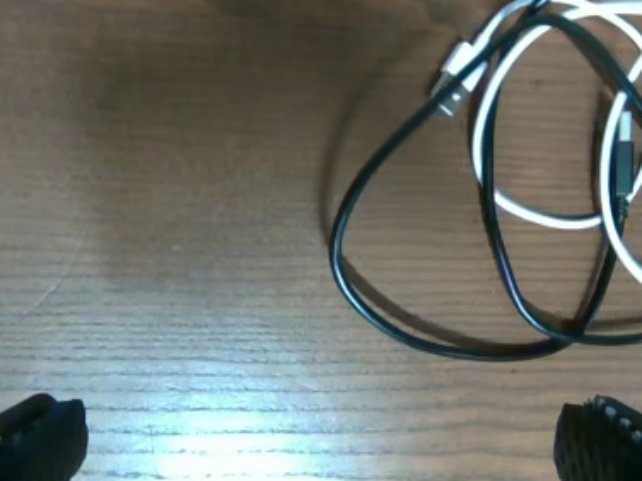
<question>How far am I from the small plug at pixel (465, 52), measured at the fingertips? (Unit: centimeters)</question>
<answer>approx. 16.8cm</answer>
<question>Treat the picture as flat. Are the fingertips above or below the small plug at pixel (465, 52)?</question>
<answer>below</answer>
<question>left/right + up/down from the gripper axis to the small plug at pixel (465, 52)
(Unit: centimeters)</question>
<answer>right by 5.5cm / up by 4.1cm</answer>
